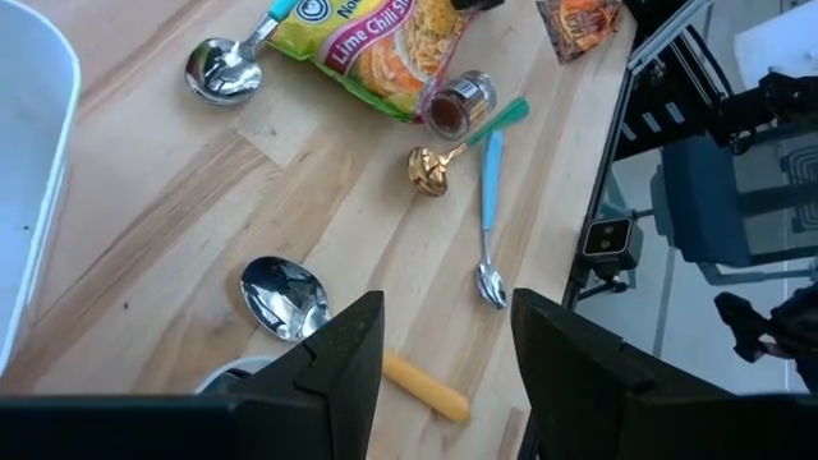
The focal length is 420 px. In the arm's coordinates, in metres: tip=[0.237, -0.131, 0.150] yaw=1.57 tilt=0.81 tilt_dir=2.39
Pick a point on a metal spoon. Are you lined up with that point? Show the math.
Metal spoon: at (283, 289)
Spot straight below the gripper: (276, 314)
Error right in the picture ≈ 0.002 m
Error up in the picture ≈ 0.014 m
Picture right, in the arm's axes = (cos(yaw), sin(yaw)) = (cos(1.57), sin(1.57)) = (0.001, 1.000)
Picture up, in the arm's axes = (-sin(yaw), cos(yaw)) = (-1.000, 0.001)
Move = error right × picture right + error up × picture up = 0.002 × (0.001, 1.000) + 0.014 × (-1.000, 0.001) = (-0.014, 0.002) m
New position = tip + move = (0.237, -0.131) + (-0.014, 0.002) = (0.223, -0.129) m
Distance to move = √((-0.014)² + 0.002²) = 0.014 m
Lined up (within 0.02 m)? 0.014 < 0.02, so yes
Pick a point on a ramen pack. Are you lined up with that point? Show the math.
Ramen pack: at (378, 42)
Spot straight below the gripper: (276, 314)
Error right in the picture ≈ 0.050 m
Error up in the picture ≈ 0.177 m
Picture right, in the arm's axes = (cos(yaw), sin(yaw)) = (cos(1.57), sin(1.57)) = (0.001, 1.000)
Picture up, in the arm's axes = (-sin(yaw), cos(yaw)) = (-1.000, 0.001)
Move = error right × picture right + error up × picture up = 0.050 × (0.001, 1.000) + 0.177 × (-1.000, 0.001) = (-0.177, 0.050) m
New position = tip + move = (0.237, -0.131) + (-0.177, 0.050) = (0.060, -0.081) m
Distance to move = √((-0.177)² + 0.050²) = 0.184 m
Lined up (within 0.02 m)? 0.184 ≥ 0.02, so no
